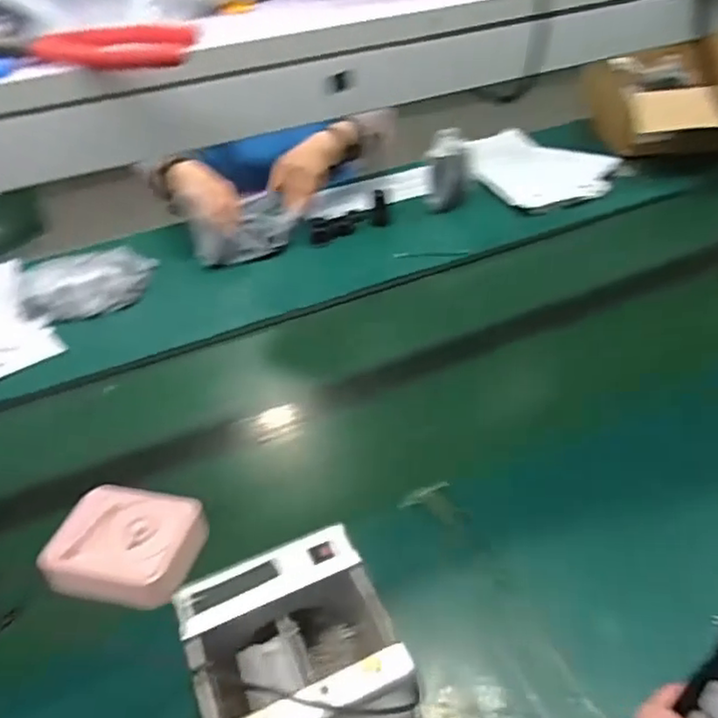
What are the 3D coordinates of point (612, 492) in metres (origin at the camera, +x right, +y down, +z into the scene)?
(0.297, 0.157, 0.750)

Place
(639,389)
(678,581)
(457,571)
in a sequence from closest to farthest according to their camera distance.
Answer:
1. (457,571)
2. (678,581)
3. (639,389)

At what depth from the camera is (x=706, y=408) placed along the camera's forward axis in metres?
0.68

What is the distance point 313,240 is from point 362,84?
707mm

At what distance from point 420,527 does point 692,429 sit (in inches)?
12.31

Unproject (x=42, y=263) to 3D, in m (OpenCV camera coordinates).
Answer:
(-0.525, -0.158, 1.074)

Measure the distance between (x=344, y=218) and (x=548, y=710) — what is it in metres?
0.86

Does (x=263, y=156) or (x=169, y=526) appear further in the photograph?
(x=263, y=156)

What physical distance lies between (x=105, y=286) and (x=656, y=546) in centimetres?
85.3

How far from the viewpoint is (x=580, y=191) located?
3.883 feet

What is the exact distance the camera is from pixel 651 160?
1252mm

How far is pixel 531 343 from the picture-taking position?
2.823 feet

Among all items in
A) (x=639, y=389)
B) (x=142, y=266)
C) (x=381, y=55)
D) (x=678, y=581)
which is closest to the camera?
(x=381, y=55)

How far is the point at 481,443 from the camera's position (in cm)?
87.6

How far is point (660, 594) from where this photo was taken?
68.4cm

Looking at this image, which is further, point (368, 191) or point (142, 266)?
point (368, 191)

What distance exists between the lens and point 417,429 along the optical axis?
3.005 feet

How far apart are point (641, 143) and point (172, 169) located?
0.89 meters

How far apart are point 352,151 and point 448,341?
0.50 meters

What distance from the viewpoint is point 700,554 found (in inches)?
25.99

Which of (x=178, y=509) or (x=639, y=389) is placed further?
(x=639, y=389)

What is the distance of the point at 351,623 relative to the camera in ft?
1.59

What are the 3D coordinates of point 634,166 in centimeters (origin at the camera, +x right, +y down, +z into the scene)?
(53.6, -37.4, 124.2)
